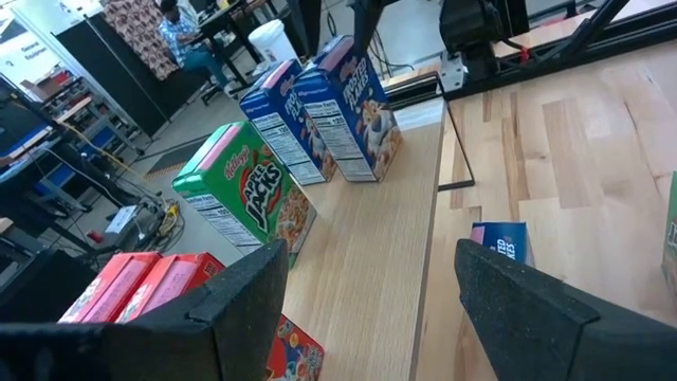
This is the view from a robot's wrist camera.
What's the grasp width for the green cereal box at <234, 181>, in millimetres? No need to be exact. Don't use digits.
Eighty-one millimetres.
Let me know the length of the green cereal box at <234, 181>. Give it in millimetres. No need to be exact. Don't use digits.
One hundred twenty-six millimetres.
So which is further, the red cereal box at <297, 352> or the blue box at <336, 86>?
The blue box.
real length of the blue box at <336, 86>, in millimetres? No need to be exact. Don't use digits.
One hundred thirty-two millimetres.
